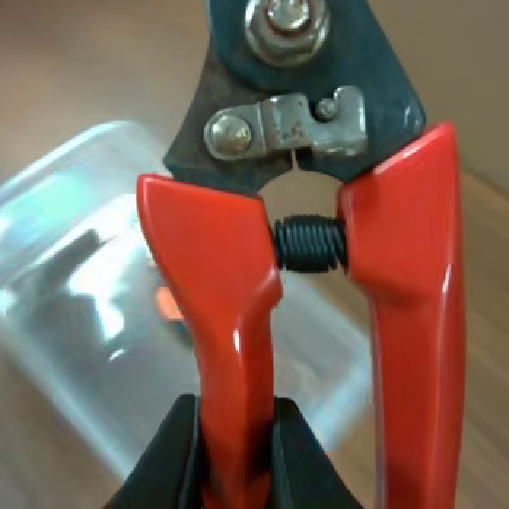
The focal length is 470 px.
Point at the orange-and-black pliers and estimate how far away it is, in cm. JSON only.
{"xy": [305, 98], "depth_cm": 7.6}
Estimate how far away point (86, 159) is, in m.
0.417
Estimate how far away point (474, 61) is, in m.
0.471
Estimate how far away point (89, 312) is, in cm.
44.4
